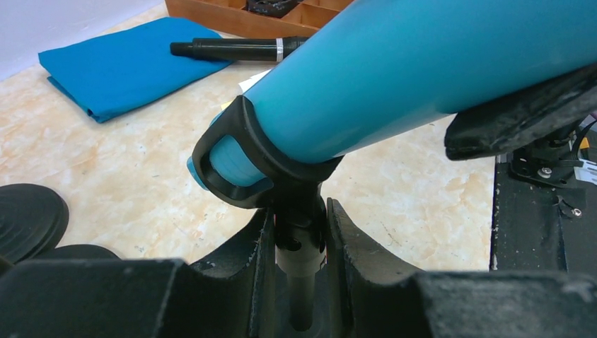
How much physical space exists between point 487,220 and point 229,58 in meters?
0.423

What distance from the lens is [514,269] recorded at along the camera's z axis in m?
0.282

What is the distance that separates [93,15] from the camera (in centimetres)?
59.6

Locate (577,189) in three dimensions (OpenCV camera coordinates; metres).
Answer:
(0.319, 0.023, 0.340)

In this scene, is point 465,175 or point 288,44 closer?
point 465,175

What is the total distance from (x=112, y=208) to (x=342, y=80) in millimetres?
332

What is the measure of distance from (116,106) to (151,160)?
0.104m

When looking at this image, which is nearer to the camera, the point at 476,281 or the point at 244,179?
the point at 476,281

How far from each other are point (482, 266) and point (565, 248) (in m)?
0.089

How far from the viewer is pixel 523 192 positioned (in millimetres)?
343

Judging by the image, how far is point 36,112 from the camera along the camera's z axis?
0.424 metres

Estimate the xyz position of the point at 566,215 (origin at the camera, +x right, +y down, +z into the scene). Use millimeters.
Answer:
(287, 49, 318)

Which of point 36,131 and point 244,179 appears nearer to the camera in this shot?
point 244,179

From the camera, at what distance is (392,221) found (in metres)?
0.319

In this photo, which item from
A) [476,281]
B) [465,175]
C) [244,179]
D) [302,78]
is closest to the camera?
[476,281]

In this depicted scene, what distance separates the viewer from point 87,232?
0.304 meters

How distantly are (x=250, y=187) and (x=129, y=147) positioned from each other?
33.7 centimetres

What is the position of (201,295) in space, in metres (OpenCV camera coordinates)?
(-0.013, 0.017, 0.041)

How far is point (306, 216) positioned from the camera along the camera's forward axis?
12.4 centimetres

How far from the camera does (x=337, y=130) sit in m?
0.078

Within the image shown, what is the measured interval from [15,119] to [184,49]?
24.3cm

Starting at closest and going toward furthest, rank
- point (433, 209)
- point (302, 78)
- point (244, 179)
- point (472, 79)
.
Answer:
1. point (472, 79)
2. point (302, 78)
3. point (244, 179)
4. point (433, 209)

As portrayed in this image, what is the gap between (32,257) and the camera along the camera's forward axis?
277mm
